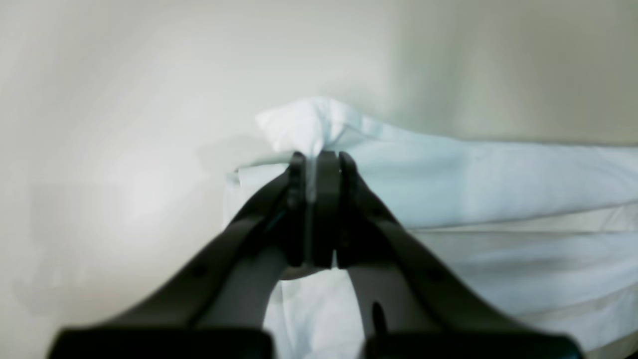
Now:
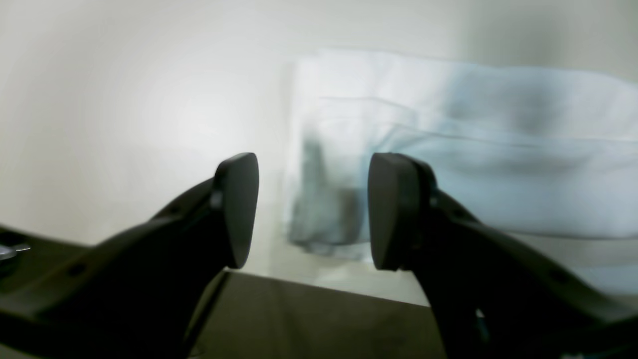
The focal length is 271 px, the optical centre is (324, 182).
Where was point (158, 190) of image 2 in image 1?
hidden
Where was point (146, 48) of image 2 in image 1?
[68, 209]
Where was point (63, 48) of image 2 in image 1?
out of view
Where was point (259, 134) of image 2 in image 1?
hidden
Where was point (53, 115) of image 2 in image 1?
out of view
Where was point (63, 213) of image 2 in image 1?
out of view
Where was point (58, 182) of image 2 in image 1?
out of view
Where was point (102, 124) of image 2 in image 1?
[17, 285]
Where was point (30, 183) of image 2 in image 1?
out of view
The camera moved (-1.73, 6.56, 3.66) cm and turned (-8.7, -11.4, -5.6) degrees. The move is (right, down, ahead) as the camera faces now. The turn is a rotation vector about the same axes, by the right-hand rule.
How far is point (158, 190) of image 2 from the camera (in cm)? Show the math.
Same point in image 1: hidden, so can't triangulate
Depth ≈ 21.7 cm
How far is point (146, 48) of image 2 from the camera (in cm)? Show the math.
Same point in image 1: (68, 209)
Lens distortion: small
Corrected for the turn = (68, 209) rotated by (8.7, 11.4, 5.6) degrees = (155, 148)
Disparity in y = 148 - 48 = 100 px
Pixels from centre = 148 - 182 = -34 px
Depth = (focal length × move down - pixels from centre × move ahead) / disparity = (271 × 6.56 - (-34) × 3.66) / 100 = (1777.76 - (-124.44)) / 100 = 1902.2 / 100 = 19.0 cm
